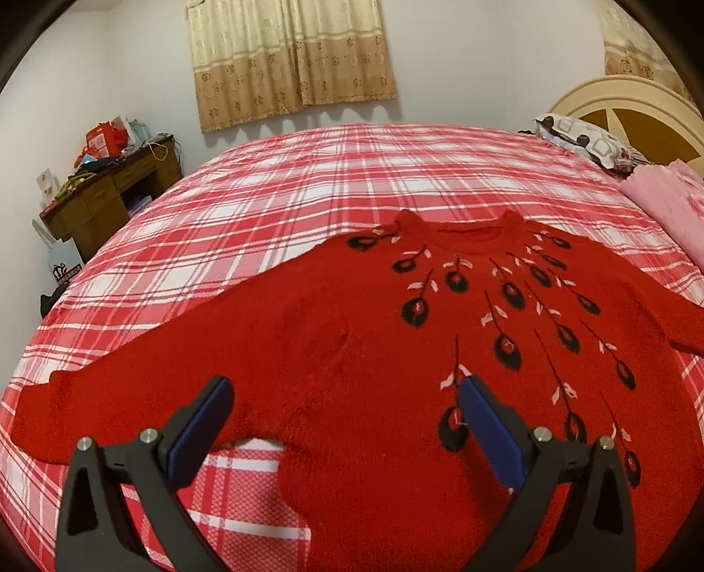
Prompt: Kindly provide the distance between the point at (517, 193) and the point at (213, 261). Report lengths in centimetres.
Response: roughly 46.6 centimetres

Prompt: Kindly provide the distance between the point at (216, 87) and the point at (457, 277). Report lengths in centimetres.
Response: roughly 219.5 centimetres

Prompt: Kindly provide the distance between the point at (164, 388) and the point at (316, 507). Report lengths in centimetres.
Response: roughly 14.4 centimetres

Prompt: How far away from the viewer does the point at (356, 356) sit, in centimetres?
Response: roughly 17.1 centimetres

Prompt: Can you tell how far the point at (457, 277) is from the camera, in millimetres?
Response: roughly 218 millimetres

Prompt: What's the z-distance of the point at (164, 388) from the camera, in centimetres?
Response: roughly 16.6 centimetres

